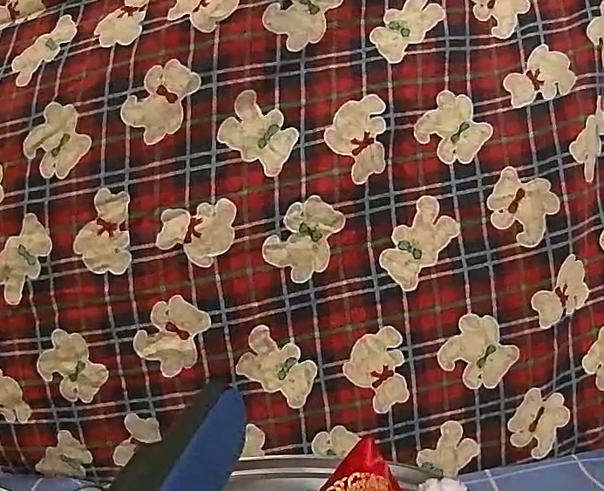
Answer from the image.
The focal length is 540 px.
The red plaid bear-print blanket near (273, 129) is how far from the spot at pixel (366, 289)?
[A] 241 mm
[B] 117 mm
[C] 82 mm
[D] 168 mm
D
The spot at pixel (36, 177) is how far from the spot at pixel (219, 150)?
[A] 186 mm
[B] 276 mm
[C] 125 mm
A
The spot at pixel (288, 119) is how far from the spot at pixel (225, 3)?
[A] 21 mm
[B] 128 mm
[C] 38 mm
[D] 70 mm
B
